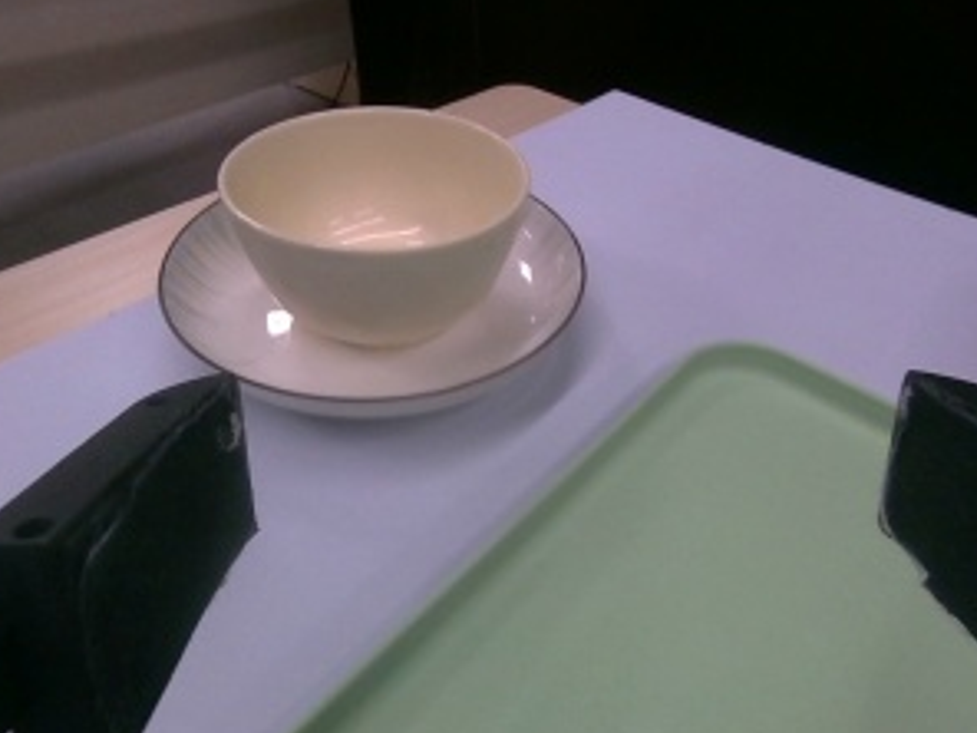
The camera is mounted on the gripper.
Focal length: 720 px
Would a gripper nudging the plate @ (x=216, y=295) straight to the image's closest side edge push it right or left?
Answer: left
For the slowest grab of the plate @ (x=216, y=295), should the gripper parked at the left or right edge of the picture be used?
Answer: right
